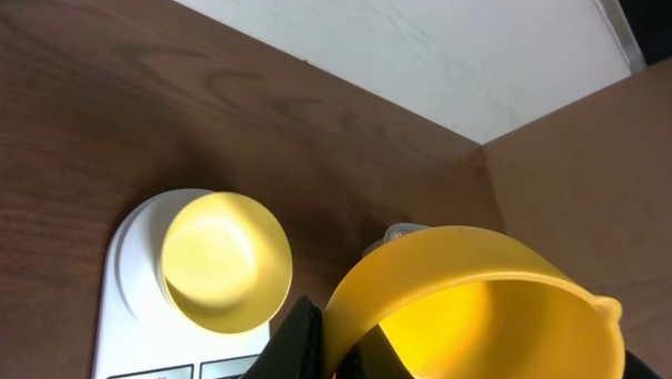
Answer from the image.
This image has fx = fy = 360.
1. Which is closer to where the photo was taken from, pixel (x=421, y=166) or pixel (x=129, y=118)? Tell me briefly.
It's pixel (x=129, y=118).
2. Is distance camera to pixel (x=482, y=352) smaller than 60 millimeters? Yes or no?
No
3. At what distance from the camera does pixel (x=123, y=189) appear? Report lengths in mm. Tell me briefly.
Around 335 millimeters.
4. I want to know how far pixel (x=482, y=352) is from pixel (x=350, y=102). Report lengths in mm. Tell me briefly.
The distance is about 556 millimeters.
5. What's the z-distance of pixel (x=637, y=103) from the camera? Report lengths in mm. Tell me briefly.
Roughly 759 millimeters from the viewpoint.
